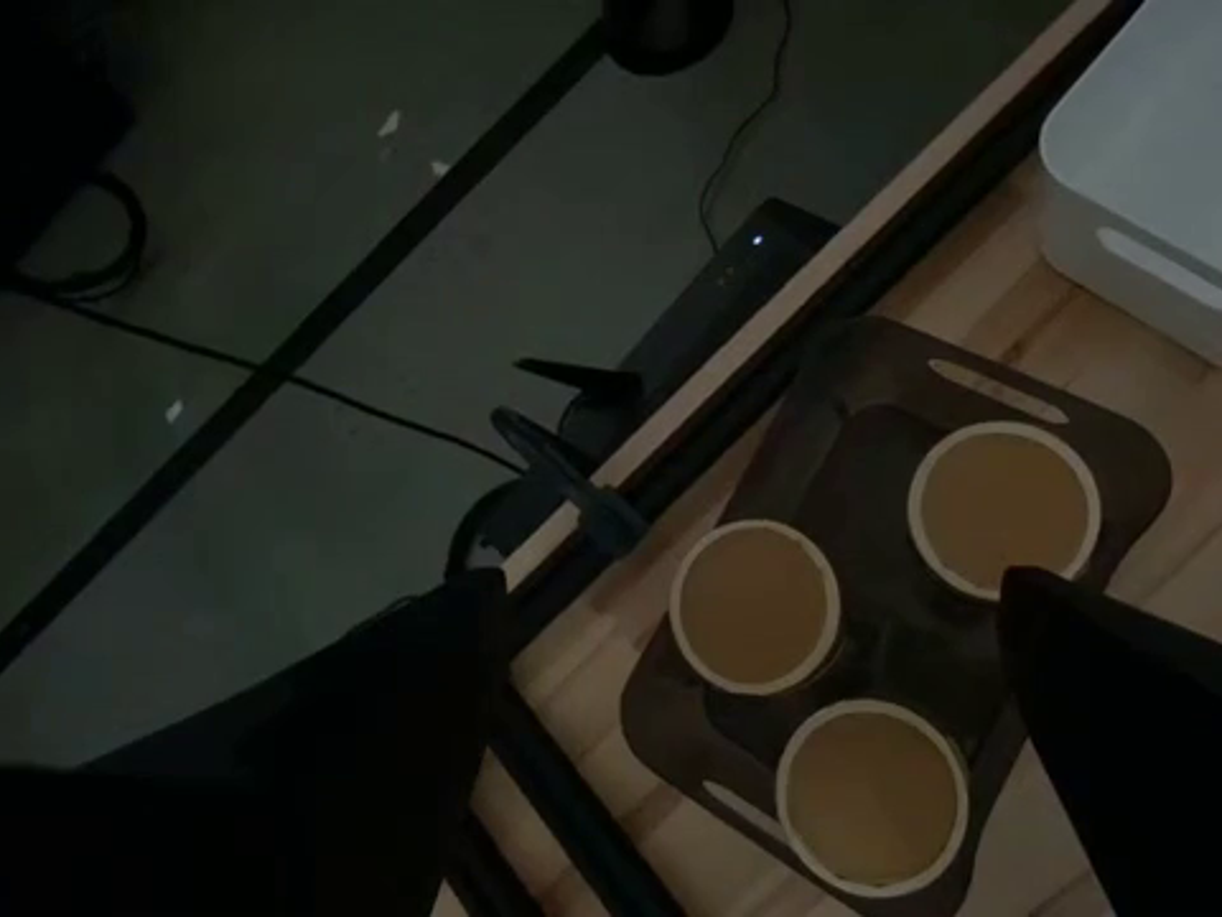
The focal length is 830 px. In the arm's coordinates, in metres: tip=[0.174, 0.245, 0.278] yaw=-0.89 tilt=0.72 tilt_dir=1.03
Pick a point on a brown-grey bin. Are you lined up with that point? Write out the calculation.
Brown-grey bin: pixel (849, 436)
Spot straight below the gripper: (895, 697)
Error right in the picture ≈ -0.012 m
Error up in the picture ≈ 0.118 m
Picture right, in the arm's axes = (cos(yaw), sin(yaw)) = (cos(-0.89), sin(-0.89)) = (0.629, -0.777)
Picture up, in the arm's axes = (-sin(yaw), cos(yaw)) = (0.777, 0.629)
Move = error right * picture right + error up * picture up = -0.012 * (0.629, -0.777) + 0.118 * (0.777, 0.629) = (0.084, 0.084) m
Target = tip + move = (0.174, 0.245) + (0.084, 0.084) = (0.258, 0.329) m
Distance to move = sqrt(0.084^2 + 0.084^2) = 0.119 m
Lined up (within 0.02 m)? 0.119 >= 0.02, so no
